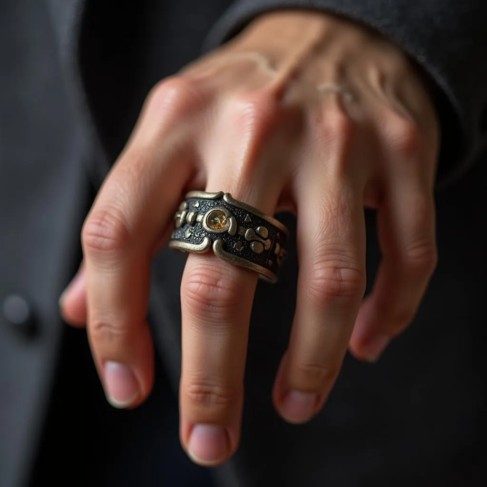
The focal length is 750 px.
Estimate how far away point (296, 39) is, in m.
0.187
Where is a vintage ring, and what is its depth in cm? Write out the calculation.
Location: (230, 231)
Edge pixels: (177, 212), (285, 253)
Span in the image = sqrt((285 - 177)**2 + (253 - 212)**2) = 116 px
True span ~ 2.4 cm
Distance = focal length * true span / span in the image = 750 * 2.4 / 116 = 15.5 cm
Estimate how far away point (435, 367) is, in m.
0.223
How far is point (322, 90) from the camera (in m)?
0.177
